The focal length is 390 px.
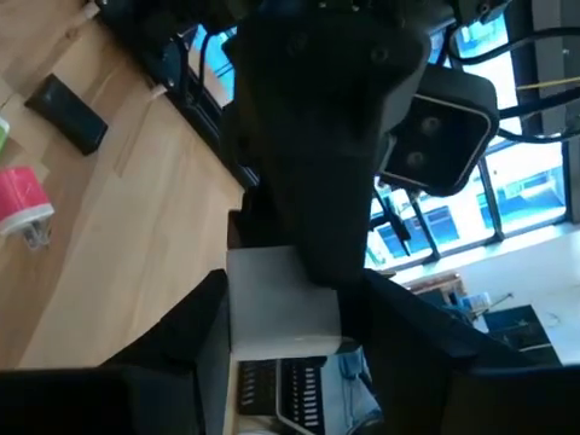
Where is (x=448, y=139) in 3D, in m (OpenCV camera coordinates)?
(0.072, -0.036, 0.183)

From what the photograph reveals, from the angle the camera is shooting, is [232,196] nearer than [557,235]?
Yes

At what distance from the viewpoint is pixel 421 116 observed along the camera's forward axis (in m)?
0.181

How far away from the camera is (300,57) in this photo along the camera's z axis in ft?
0.375

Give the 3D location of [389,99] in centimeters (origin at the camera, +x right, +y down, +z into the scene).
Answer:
(2.8, -3.3, 11.2)

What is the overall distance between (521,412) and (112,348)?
294 mm

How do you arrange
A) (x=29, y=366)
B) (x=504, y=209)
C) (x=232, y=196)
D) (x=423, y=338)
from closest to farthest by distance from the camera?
(x=423, y=338)
(x=29, y=366)
(x=232, y=196)
(x=504, y=209)

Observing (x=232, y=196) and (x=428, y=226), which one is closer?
(x=232, y=196)

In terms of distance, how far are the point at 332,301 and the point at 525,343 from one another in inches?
126.89

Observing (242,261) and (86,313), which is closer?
(242,261)

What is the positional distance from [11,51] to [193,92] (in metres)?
0.241

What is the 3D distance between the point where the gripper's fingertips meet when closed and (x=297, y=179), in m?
0.030

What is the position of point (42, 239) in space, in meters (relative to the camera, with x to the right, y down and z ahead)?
(-0.169, 0.015, 0.255)

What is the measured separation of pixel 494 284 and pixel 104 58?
4.612m

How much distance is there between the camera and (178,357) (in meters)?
0.060

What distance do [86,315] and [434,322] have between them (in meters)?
0.266

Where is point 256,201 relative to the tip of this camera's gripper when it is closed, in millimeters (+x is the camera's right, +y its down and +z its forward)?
(-17, -25, 46)

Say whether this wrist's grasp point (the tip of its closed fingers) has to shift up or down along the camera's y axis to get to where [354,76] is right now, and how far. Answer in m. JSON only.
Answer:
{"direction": "up", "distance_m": 0.060}

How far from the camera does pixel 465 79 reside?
183 millimetres

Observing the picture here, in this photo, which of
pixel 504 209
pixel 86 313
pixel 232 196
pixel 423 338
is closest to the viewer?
pixel 423 338

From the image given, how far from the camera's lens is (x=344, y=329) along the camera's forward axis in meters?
0.093

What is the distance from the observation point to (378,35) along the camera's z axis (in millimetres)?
116

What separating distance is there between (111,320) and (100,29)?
30.8 centimetres

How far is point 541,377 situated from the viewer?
0.044m

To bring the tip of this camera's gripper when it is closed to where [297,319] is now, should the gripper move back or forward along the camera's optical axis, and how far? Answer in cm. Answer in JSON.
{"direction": "back", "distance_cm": 1.8}

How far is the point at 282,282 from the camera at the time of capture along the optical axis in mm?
95

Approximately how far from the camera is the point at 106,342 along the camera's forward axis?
0.279 meters
